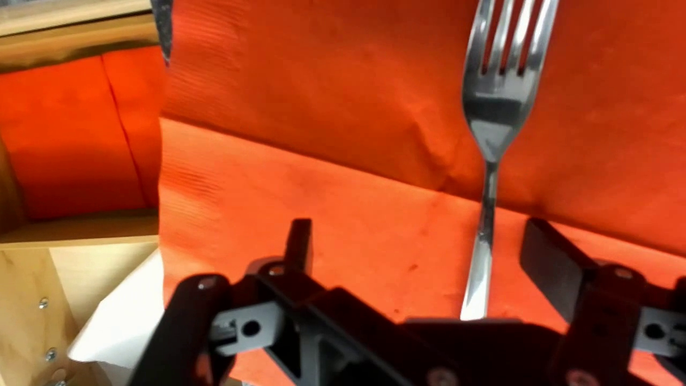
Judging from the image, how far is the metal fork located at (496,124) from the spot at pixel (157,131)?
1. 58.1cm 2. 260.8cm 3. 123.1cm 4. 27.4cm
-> 4. 27.4cm
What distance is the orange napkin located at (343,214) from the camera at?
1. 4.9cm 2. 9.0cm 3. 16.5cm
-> 3. 16.5cm
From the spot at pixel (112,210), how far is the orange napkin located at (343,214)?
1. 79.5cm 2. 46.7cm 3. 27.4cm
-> 3. 27.4cm
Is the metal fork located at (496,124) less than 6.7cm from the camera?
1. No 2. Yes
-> 1. No
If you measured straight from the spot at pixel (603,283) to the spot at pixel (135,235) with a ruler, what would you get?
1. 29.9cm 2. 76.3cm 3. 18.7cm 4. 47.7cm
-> 1. 29.9cm
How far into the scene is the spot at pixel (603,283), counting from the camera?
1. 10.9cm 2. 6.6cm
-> 1. 10.9cm
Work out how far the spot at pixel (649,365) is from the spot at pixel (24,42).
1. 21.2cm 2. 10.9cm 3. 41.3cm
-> 3. 41.3cm
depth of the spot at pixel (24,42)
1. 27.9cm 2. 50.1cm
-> 1. 27.9cm
